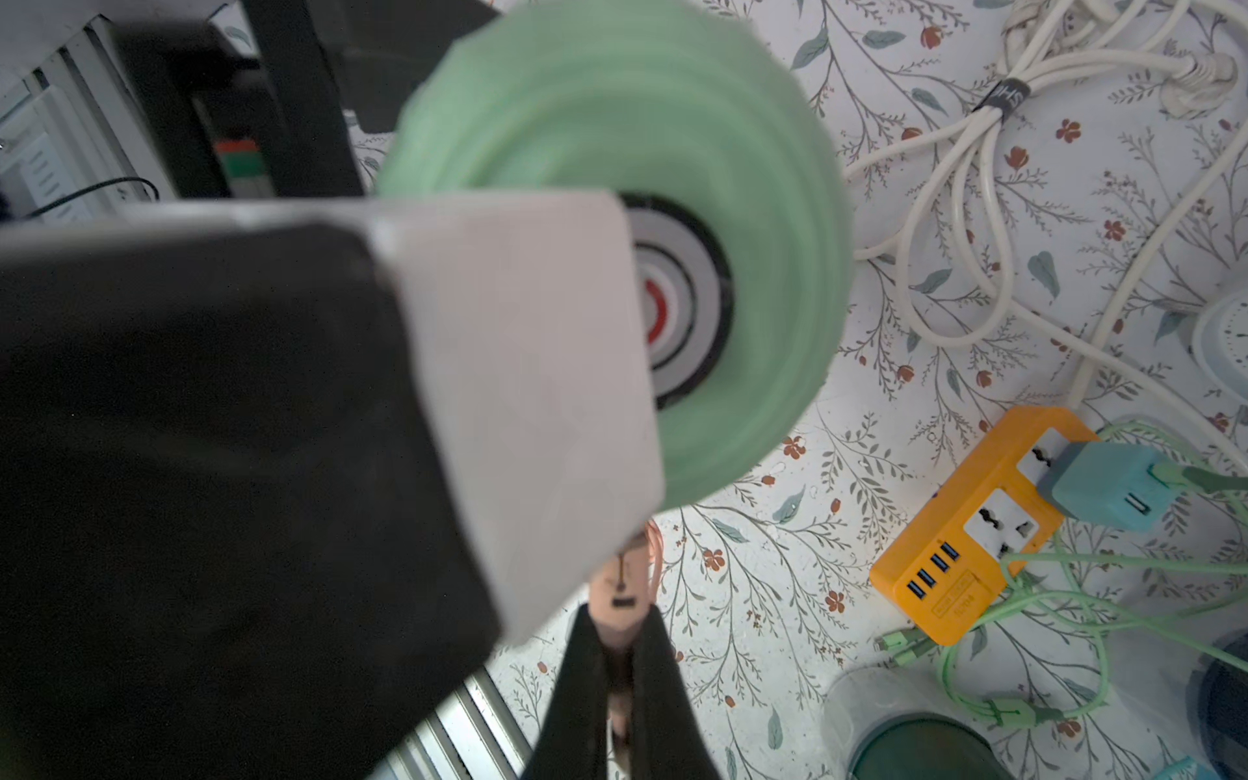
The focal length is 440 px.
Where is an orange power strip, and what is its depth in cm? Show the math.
Location: (985, 518)
Opposite edges: (906, 613), (1078, 417)
Apparent size = √((1078 − 906)² + (613 − 417)²) = 261 px
Physical size ≈ 15.9 cm
Distance = focal length × physical size ÷ apparent size = 440 × 15.9 ÷ 261 = 26.8 cm
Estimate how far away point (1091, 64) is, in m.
0.29
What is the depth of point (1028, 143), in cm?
31.9
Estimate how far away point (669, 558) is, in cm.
32.3
